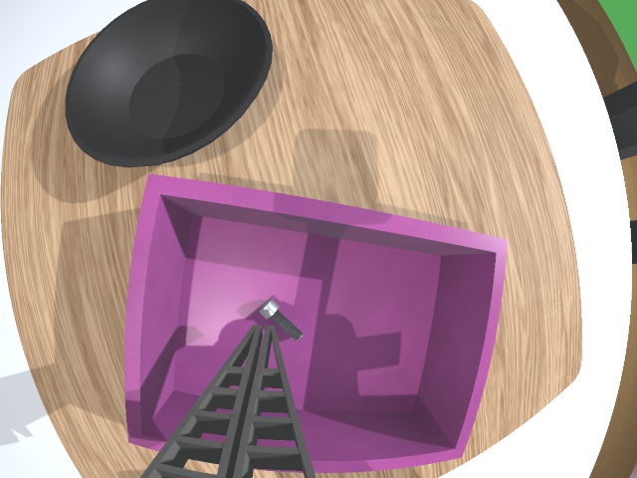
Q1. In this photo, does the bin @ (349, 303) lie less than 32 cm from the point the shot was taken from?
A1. yes

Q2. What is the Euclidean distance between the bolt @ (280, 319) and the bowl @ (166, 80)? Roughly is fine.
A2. I'd say 0.15 m.

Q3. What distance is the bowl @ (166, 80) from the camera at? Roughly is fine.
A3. It's roughly 0.14 m from the lens.

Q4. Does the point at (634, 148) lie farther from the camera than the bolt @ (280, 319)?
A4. yes

